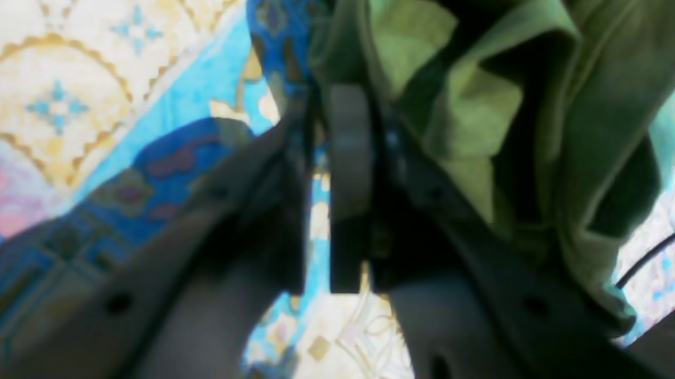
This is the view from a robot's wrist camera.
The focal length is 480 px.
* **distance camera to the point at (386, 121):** 102 millimeters
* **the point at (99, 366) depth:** 55 millimeters
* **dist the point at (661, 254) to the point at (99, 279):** 425 millimeters
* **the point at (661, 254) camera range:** 397 millimeters
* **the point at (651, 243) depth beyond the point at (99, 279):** 258 millimeters
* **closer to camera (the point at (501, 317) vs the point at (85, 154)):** The point at (501, 317)
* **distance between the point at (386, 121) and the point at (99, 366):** 68 millimeters
